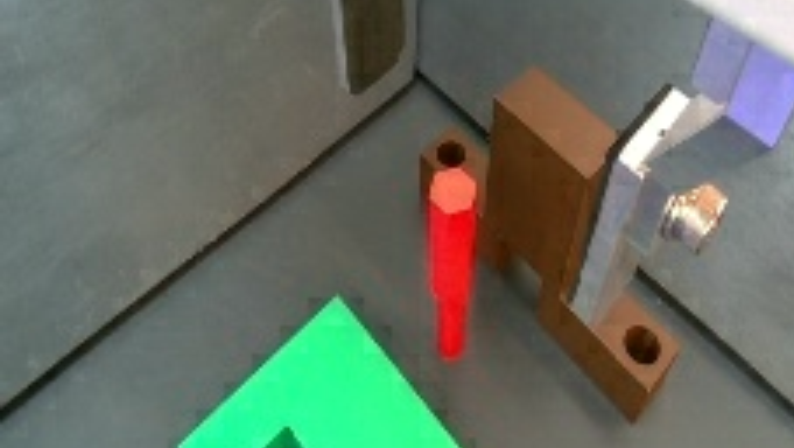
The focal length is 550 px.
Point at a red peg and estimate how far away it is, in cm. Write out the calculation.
Position in the image: (452, 260)
Edge pixels: (452, 169), (452, 358)
Size in pixels = 358 - 169 = 189 px
Actual size ≈ 9.9 cm
Distance = focal length × actual size / size in pixels = 550 × 9.9 / 189 = 28.8 cm
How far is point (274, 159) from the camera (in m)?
0.37
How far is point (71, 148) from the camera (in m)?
0.31
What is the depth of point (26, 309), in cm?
30.3
